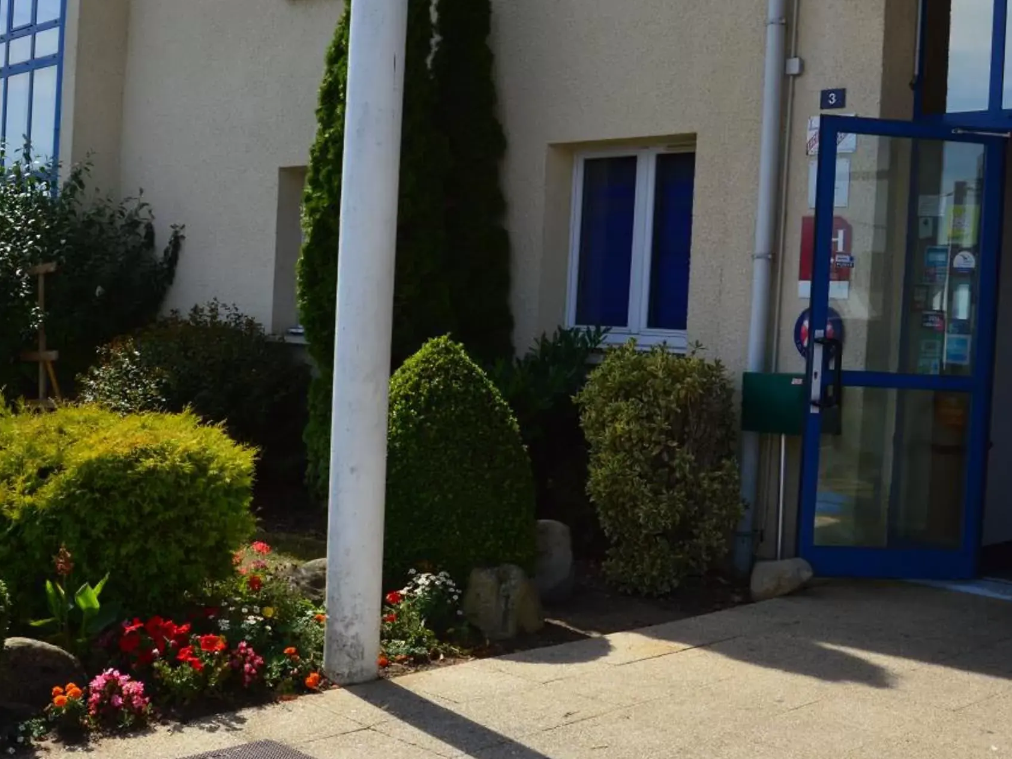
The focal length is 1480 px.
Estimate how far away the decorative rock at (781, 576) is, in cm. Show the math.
Endpoints: (749, 581), (813, 574)
Real size ≈ 36.4 cm
Apparent size = √((813 - 749)² + (581 - 574)²) = 64 px
Distance = focal length × real size / apparent size = 1480 × 36.4 / 64 = 841.8 cm
